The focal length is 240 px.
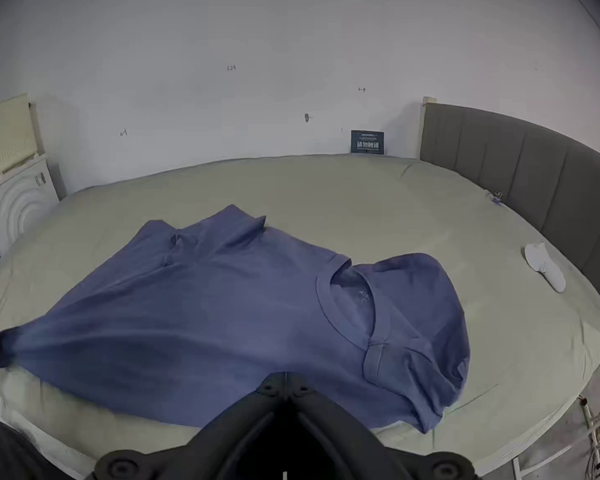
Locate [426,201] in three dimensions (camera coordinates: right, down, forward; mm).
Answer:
(335, -109, 566)

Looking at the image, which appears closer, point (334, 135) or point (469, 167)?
point (469, 167)

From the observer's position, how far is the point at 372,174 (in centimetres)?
77.9

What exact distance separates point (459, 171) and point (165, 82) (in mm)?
1375

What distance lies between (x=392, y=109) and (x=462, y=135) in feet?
1.442

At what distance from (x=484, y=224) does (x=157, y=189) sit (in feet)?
3.426

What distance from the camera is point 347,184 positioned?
68.5 cm

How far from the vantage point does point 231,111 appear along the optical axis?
1018 millimetres

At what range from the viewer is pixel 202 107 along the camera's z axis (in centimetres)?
98.8

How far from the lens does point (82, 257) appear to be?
0.395 m

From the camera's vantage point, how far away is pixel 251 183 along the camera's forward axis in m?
0.721

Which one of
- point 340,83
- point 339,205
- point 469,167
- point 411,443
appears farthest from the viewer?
point 340,83

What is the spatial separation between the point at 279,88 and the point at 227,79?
0.825 ft

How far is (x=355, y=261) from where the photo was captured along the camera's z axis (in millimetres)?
368

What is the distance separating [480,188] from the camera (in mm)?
636

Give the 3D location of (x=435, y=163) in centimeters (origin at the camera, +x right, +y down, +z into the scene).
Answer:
(61.8, -36.7, 94.1)

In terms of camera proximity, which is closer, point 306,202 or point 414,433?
point 414,433

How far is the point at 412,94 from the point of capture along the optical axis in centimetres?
100.5

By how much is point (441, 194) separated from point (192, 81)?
1159 millimetres

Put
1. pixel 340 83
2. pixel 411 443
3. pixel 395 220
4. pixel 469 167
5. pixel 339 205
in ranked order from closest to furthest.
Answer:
pixel 411 443, pixel 395 220, pixel 339 205, pixel 469 167, pixel 340 83

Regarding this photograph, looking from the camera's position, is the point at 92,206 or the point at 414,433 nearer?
the point at 414,433

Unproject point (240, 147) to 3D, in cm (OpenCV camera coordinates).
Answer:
(-29.0, -47.0, 111.2)

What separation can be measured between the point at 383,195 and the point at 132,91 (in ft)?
4.276
